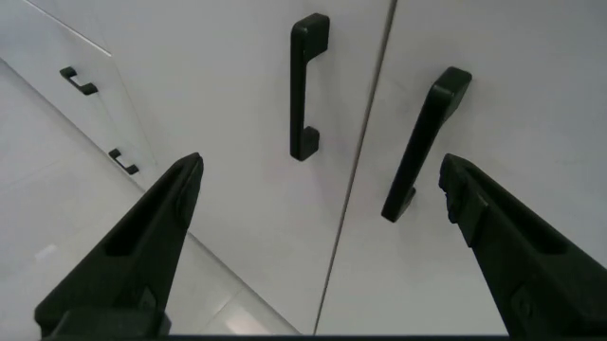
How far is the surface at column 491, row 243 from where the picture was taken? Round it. Around 9 cm.
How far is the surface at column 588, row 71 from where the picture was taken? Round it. Around 11 cm.
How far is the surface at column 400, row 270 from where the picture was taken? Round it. Around 25 cm.
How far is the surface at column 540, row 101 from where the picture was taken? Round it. Around 12 cm.
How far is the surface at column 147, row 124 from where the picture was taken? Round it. Around 47 cm.
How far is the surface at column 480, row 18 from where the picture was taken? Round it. Around 12 cm.
